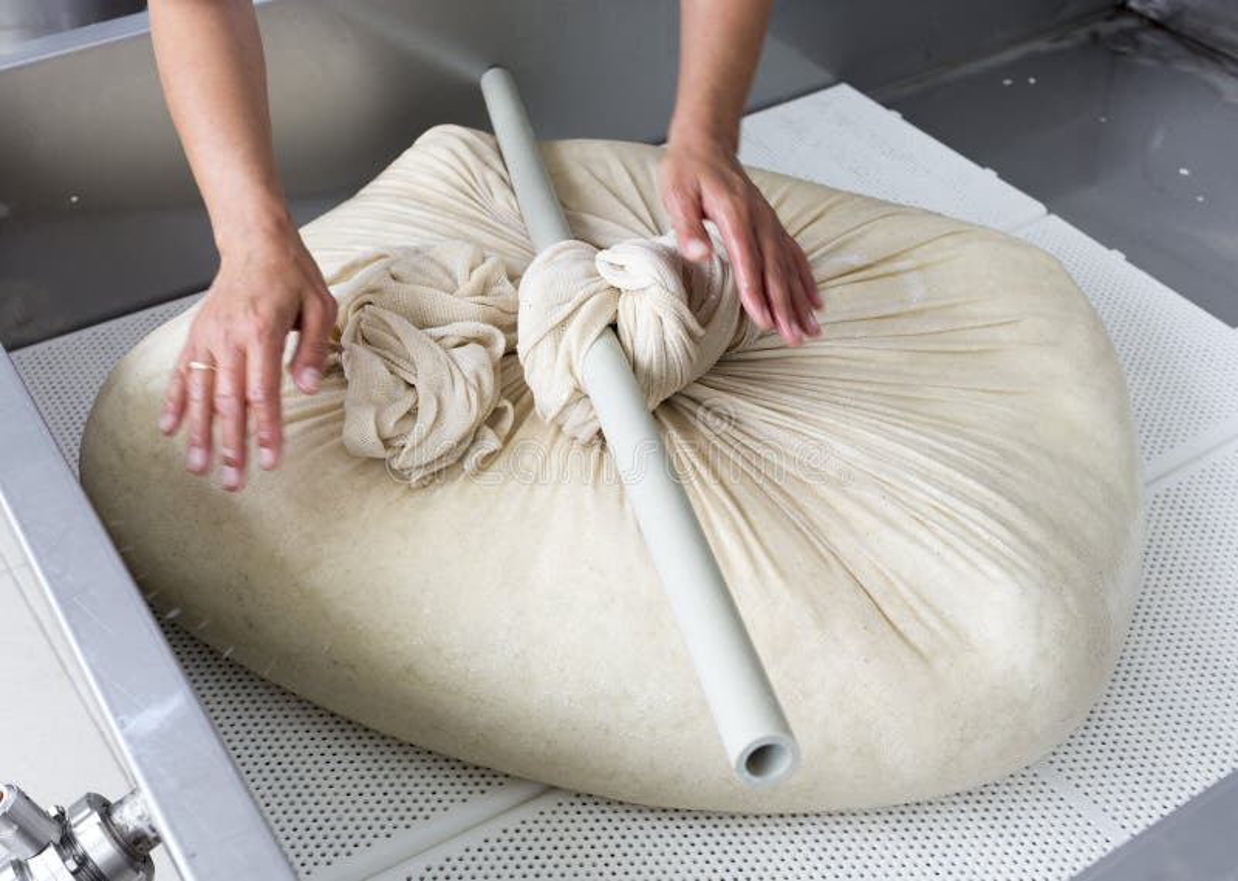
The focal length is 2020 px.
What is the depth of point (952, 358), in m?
1.511
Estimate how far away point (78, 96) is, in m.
1.700
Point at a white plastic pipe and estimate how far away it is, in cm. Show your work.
Location: (655, 490)
Endpoints: (488, 75), (772, 781)
Span in pixels = √((772 - 488)² + (781 - 75)²) = 761 px
Actual span ≈ 45.0 cm
Distance = focal length · actual span / span in pixels = 2020 · 45.0 / 761 = 119.4 cm
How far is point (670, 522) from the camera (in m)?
1.203
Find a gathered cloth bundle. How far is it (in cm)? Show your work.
Location: (785, 460)
Endpoints: (88, 452), (1141, 522)
Span in pixels = √((1141 - 88)² + (522 - 452)²) = 1055 px
Actual span ≈ 72.5 cm
Distance = focal length · actual span / span in pixels = 2020 · 72.5 / 1055 = 138.8 cm
